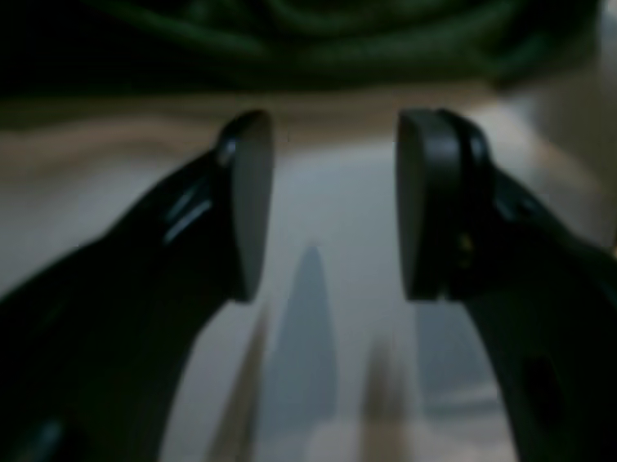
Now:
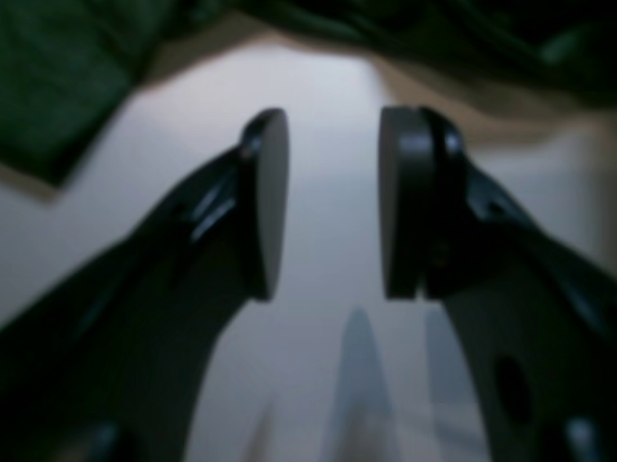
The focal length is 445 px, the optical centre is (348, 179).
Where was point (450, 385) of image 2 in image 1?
[235, 388]
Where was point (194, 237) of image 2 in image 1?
on the gripper
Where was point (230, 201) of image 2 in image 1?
on the gripper
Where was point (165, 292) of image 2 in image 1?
on the gripper
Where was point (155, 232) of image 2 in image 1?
on the gripper
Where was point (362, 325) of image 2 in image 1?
hidden
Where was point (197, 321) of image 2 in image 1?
on the gripper
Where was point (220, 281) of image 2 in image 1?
on the gripper
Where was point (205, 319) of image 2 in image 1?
on the gripper
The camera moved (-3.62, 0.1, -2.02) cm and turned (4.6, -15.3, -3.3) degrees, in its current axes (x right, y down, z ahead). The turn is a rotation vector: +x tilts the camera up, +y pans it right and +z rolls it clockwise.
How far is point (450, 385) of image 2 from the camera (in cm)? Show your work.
Same point in image 1: (235, 388)
Lens distortion: small
Without the rotation = (235, 388) rotated by (-4.6, 15.3, 3.3) degrees = (341, 422)
Shift in x = 341 - 450 = -109 px
Pixels from centre = 341 - 348 = -7 px
Depth = (focal length × move right - pixels from centre × move ahead) / shift = (445 × (-3.62) - (-7) × (-2.02)) / (-109) = (-1610.9 - 14.14) / (-109) = -1625.04 / (-109) = 14.9 cm
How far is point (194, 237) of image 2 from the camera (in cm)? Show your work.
Same point in image 1: it moves with the camera, so can't triangulate
Depth ≈ 7.6 cm
